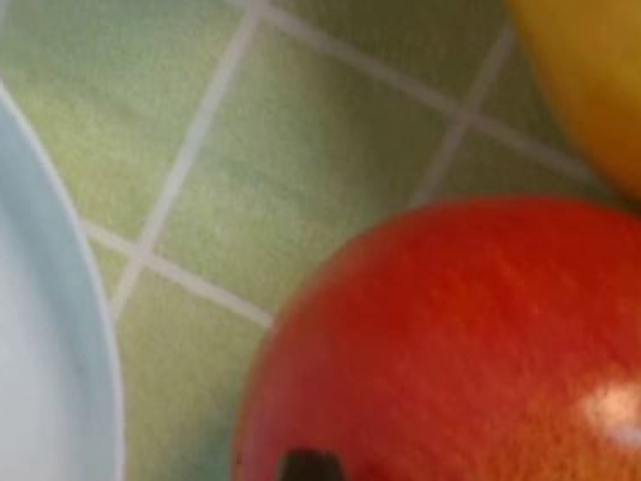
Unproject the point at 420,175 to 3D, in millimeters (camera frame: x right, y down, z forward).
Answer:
(17, -11, 182)

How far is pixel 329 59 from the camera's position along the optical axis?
18.1 centimetres

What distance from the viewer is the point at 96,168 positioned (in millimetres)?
186

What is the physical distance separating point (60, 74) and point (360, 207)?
0.191 feet

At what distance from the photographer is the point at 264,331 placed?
187 mm

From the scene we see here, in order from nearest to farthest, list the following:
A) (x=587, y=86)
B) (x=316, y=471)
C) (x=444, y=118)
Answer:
(x=316, y=471) → (x=587, y=86) → (x=444, y=118)

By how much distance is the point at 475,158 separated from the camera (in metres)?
0.181

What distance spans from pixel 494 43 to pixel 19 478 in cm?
11.6

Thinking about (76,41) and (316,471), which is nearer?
(316,471)

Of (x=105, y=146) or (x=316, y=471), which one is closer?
(x=316, y=471)

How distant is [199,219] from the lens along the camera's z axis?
186mm

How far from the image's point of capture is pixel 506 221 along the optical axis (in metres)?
0.131

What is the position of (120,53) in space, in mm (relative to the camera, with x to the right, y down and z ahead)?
(-35, -33, 184)

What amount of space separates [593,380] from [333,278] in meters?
0.037

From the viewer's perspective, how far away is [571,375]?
11.7 cm

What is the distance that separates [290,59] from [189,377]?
60 millimetres

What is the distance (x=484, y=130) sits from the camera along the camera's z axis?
0.181 meters
